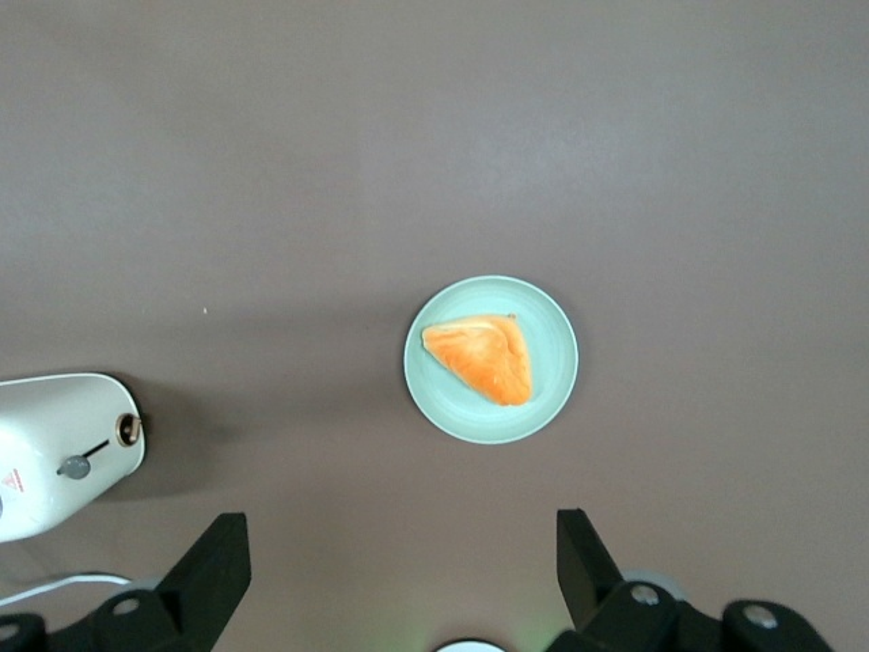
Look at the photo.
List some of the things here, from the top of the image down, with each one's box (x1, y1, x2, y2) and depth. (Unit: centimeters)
- light green plate: [405, 276, 580, 444]; 62.7 cm
- toasted bread slice: [422, 315, 532, 406]; 59.6 cm
- white toaster: [0, 374, 145, 542]; 52.3 cm

